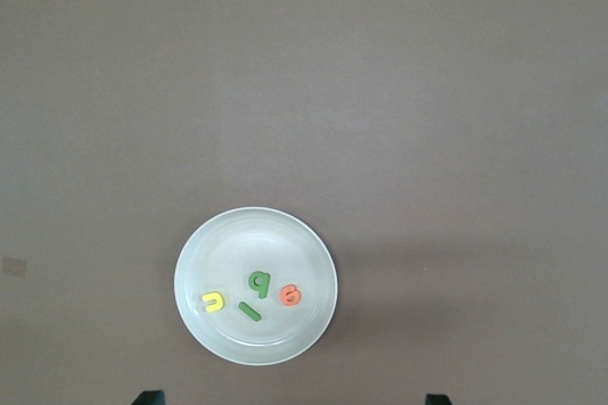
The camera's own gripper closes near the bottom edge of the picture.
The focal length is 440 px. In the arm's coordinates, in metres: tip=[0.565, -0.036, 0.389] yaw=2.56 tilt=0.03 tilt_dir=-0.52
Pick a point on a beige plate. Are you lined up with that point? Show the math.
Beige plate: at (270, 341)
Spot straight below the gripper: (325, 256)
Error right in the image ≈ -0.072 m
Error up in the image ≈ -0.112 m
Image right, in the arm's axes = (cos(yaw), sin(yaw)) = (cos(2.56), sin(2.56)) = (-0.836, 0.549)
Image up, in the arm's axes = (-sin(yaw), cos(yaw)) = (-0.549, -0.836)
Move = error right × image right + error up × image up = -0.072 × (-0.836, 0.549) + (-0.112) × (-0.549, -0.836) = (0.122, 0.054) m
Target = tip + move = (0.565, -0.036) + (0.122, 0.054) = (0.687, 0.018) m
Length of the move = √(0.122² + 0.054²) = 0.133 m
Lined up (within 0.02 m)? 0.133 ≥ 0.02, so no
